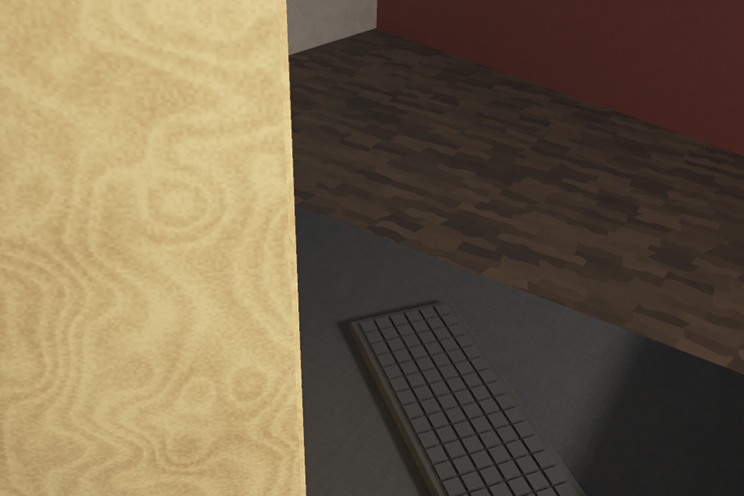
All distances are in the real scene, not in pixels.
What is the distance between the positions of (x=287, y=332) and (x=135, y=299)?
84 mm

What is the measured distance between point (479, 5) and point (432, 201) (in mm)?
1641

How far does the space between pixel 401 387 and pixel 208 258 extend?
42.2 centimetres

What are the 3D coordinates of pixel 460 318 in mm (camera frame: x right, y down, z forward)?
(105, 83, 834)

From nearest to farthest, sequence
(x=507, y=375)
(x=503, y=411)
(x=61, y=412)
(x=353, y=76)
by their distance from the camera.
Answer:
(x=61, y=412), (x=503, y=411), (x=507, y=375), (x=353, y=76)

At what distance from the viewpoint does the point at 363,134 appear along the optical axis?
333.6 centimetres

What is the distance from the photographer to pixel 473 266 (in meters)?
2.514

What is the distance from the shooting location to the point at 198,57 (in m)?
0.297

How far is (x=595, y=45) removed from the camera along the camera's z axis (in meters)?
3.569

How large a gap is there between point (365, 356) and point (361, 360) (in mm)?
11

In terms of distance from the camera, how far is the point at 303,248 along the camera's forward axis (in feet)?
3.158

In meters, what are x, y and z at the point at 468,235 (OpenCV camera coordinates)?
(0.366, -0.049, 2.676)

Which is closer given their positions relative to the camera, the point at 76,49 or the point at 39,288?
the point at 76,49

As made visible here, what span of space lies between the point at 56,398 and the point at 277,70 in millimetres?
225

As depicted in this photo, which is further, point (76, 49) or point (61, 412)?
point (61, 412)

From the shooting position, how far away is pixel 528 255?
258.2 centimetres

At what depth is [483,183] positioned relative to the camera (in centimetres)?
299.7

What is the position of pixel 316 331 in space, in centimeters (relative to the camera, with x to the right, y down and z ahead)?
(-6.5, 9.8, 82.8)

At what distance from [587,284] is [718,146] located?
139.6 centimetres

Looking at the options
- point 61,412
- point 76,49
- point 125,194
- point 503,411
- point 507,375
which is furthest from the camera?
point 507,375

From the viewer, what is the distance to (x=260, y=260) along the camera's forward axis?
363 millimetres

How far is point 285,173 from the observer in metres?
0.336
